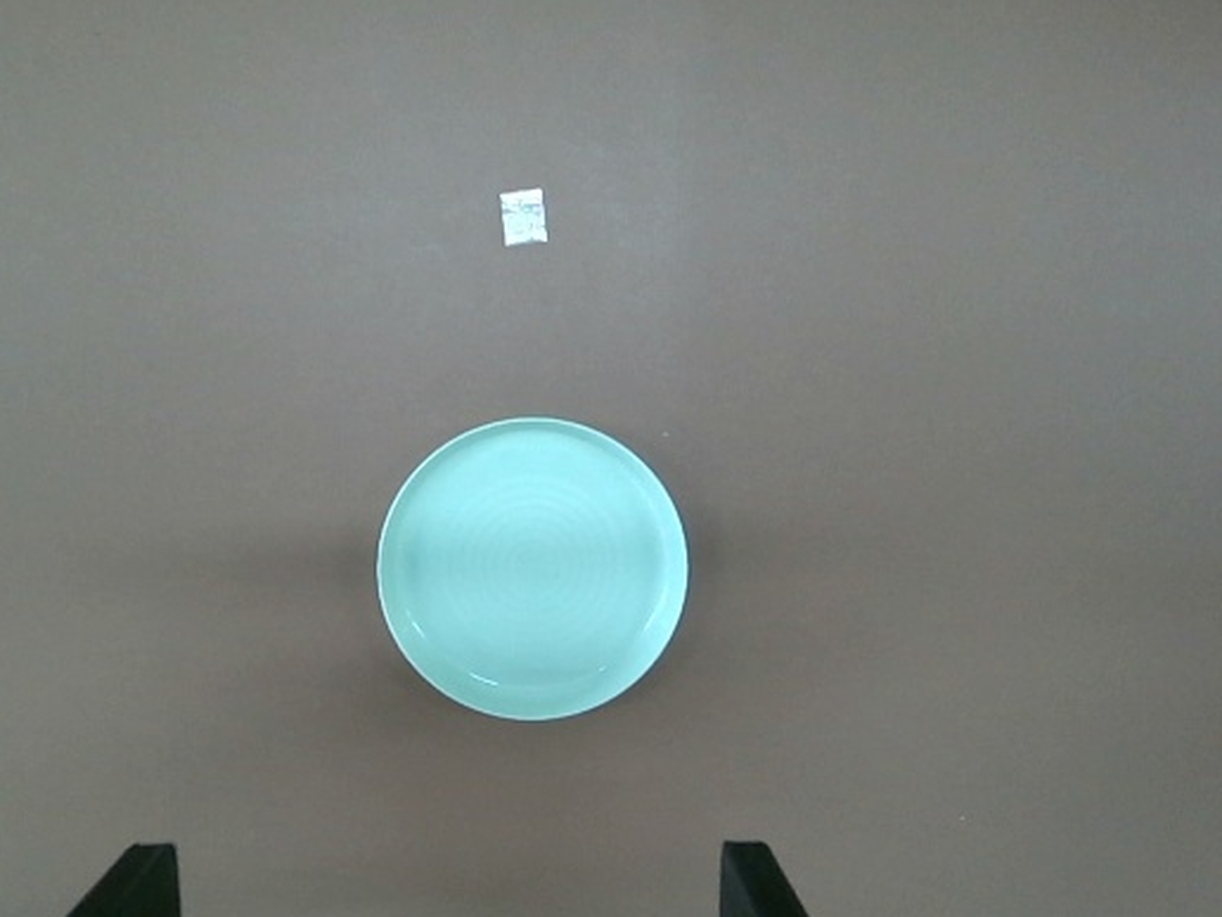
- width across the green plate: 184 millimetres.
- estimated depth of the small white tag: 524 millimetres.
